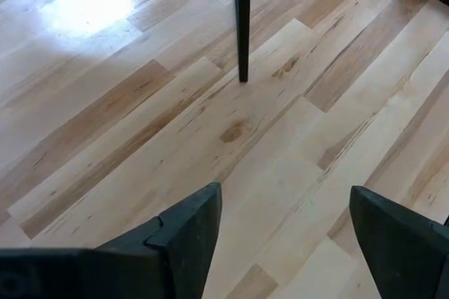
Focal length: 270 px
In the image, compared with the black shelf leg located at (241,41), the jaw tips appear lower.
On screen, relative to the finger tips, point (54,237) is lower.
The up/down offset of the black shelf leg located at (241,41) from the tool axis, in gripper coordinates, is 7 centimetres up.
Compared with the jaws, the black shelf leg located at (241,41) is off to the left.
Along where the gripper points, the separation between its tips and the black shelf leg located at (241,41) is 21 centimetres.
